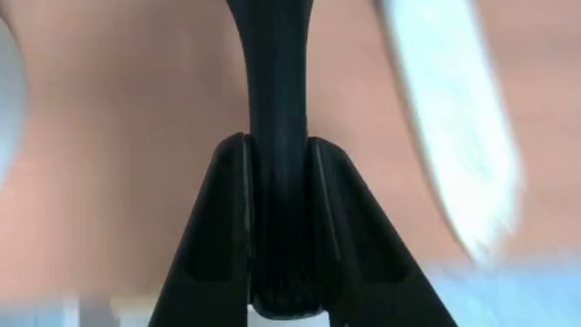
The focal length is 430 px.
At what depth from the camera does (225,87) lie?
0.268 m

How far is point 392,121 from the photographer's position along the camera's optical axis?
263 mm

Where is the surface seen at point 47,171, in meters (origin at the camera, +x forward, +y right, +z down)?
(0.242, -0.145, 0.005)

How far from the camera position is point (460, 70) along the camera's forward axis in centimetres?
26.0

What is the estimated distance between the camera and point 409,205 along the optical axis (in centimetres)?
24.5

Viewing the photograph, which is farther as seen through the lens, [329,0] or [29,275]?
[329,0]

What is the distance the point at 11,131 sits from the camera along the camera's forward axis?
0.237 meters

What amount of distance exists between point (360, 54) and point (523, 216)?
0.133m

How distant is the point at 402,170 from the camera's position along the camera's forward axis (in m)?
0.252

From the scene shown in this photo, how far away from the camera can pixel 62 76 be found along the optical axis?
265 mm

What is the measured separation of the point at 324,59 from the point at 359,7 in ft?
0.161

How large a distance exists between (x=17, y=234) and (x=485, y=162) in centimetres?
26.3

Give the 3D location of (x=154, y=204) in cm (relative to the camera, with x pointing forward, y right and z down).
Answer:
(23.9, -7.8, 2.4)

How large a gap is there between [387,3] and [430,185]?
0.123 m

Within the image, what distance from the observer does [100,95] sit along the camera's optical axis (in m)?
0.262
